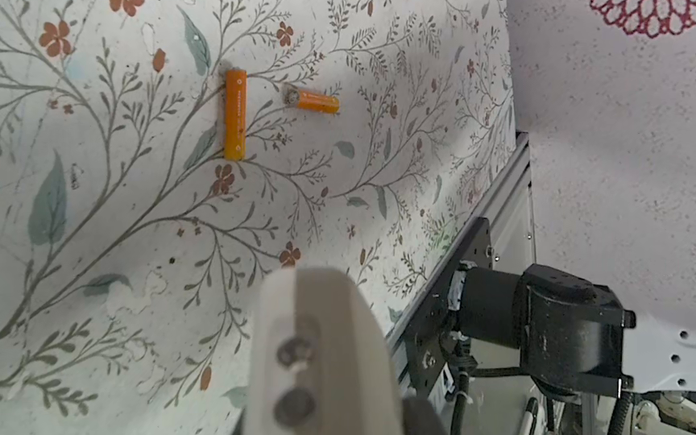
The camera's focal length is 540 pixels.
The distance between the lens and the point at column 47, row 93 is 19.3 cm.
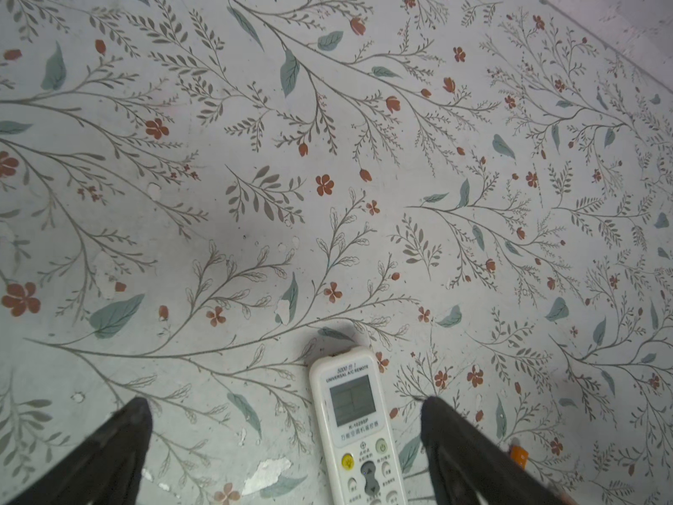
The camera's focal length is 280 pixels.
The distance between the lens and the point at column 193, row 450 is 16.4 cm.
